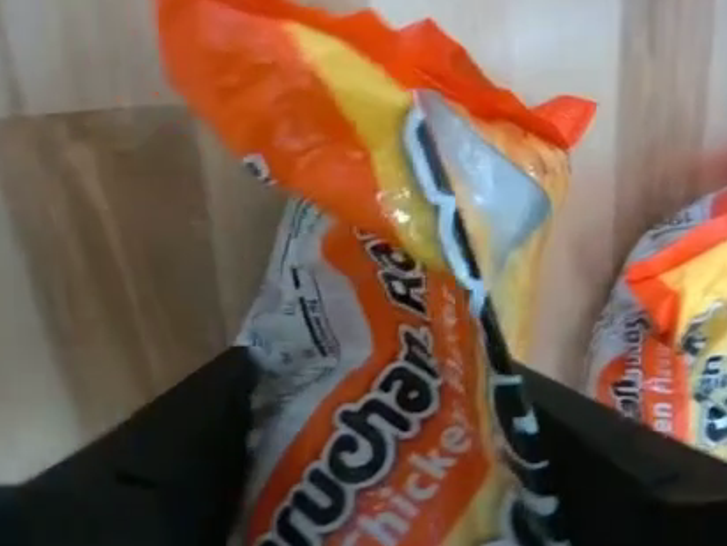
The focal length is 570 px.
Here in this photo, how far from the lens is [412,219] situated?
7.6 cm

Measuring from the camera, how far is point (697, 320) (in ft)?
0.54

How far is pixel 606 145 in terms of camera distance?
6.97 inches

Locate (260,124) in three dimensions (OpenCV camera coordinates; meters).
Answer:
(-0.013, -0.019, 0.073)

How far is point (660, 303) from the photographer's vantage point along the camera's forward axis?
0.522 ft

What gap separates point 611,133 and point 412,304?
12.3 centimetres

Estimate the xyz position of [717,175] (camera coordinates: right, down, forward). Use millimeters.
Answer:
(121, -33, 208)

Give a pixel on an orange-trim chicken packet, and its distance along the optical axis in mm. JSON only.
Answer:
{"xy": [397, 393], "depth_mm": 81}

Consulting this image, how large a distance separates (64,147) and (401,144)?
0.219 ft

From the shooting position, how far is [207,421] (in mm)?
73

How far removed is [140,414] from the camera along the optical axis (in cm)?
7.4

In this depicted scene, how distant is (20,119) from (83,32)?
0.02 meters

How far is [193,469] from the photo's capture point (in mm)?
67

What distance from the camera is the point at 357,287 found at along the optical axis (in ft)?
0.29

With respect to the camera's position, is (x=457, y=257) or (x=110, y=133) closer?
(x=457, y=257)

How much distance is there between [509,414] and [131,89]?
0.290 ft

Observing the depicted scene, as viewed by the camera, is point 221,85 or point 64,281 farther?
point 64,281

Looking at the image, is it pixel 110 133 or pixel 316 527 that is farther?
pixel 110 133
